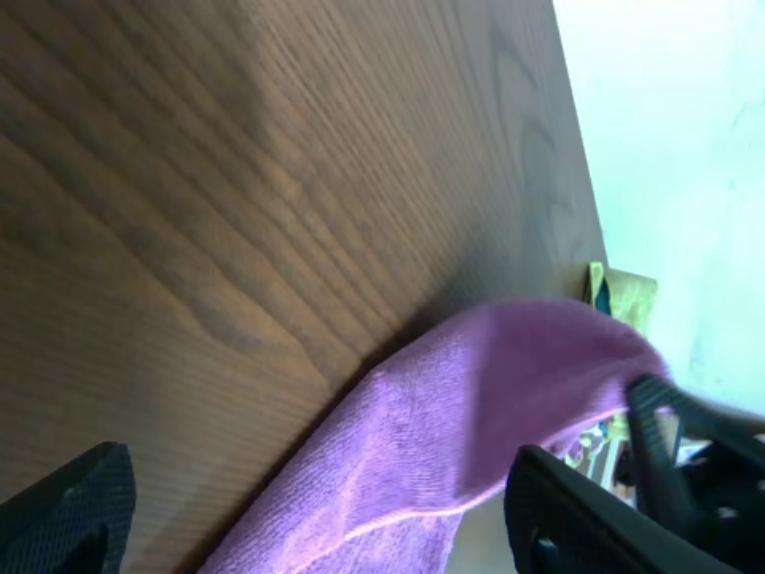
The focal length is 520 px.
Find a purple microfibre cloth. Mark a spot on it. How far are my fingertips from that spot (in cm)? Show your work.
Where the fingertips would meet: at (309, 471), depth ≈ 9.5 cm
Purple microfibre cloth: at (504, 383), depth ≈ 27.6 cm
Ahead = object depth − fingertip depth = 27.6 − 9.5 = 18.1 cm
Right of the fingertips ≈ 10.2 cm
Down from the fingertips ≈ 1.7 cm
Distance = √(ahead² + right² + down²) = √(18.1² + 10.2² + 1.7²) = 20.8 cm
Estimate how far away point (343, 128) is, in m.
0.224
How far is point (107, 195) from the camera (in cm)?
14.5
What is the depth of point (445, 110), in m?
0.293
